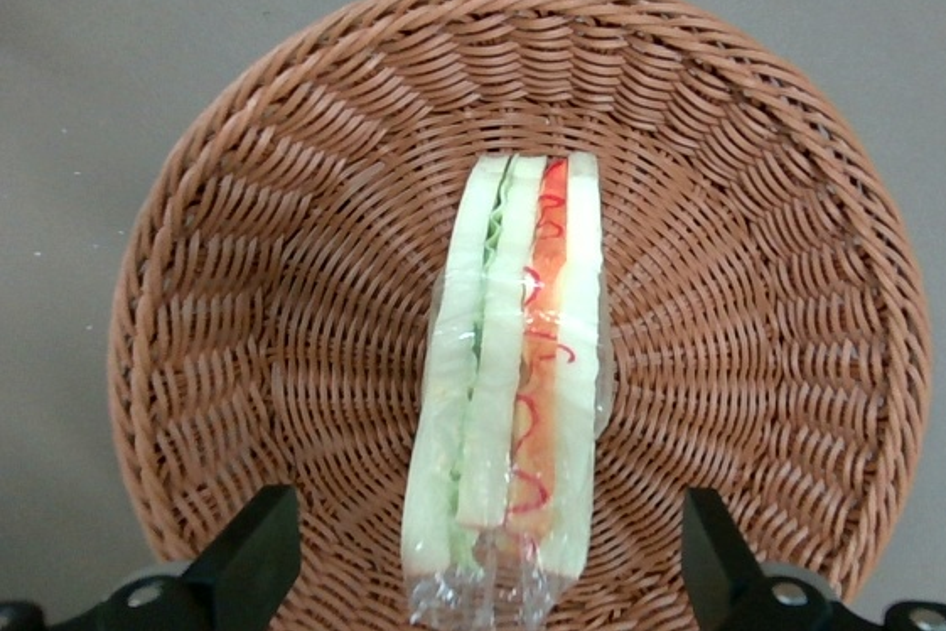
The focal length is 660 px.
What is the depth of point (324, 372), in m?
0.272
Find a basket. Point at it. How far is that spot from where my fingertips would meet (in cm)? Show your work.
Where the fingertips would meet: at (495, 498), depth ≈ 16.3 cm
Basket: at (769, 334), depth ≈ 27.9 cm
Ahead = object depth - fingertip depth = 27.9 - 16.3 = 11.6 cm
Right of the fingertips ≈ 10.8 cm
Down from the fingertips ≈ -3.3 cm
Straight-line distance = √(ahead² + right² + down²) = √(11.6² + 10.8² + (-3.3)²) = 16.2 cm
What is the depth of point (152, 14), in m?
0.263
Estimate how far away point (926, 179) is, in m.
0.285
